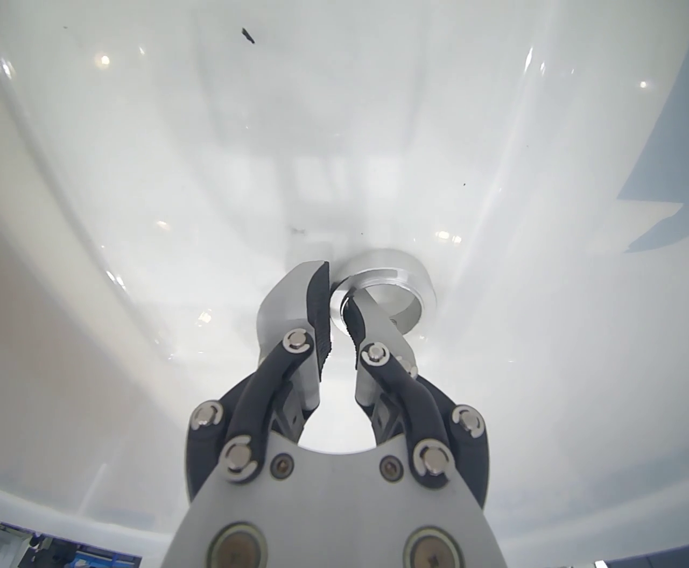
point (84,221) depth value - 10 cm
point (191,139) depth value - 8 cm
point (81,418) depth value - 15 cm
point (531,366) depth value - 17 cm
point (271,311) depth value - 9 cm
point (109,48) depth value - 7 cm
